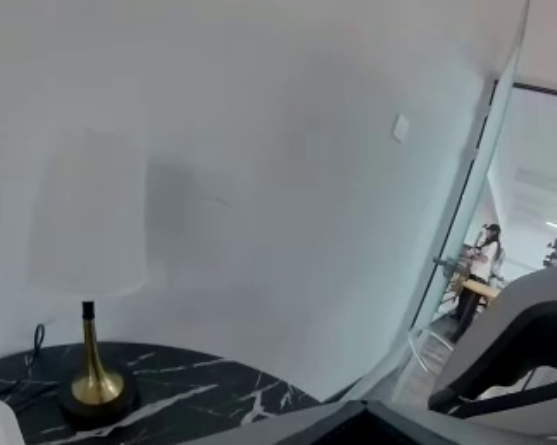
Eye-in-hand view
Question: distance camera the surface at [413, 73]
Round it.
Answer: 87cm.

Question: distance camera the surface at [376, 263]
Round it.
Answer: 104cm.

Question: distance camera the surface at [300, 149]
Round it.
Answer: 69cm.

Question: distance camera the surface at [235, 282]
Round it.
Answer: 66cm.

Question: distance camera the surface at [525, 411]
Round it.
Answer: 6cm.

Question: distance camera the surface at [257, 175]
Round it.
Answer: 64cm.

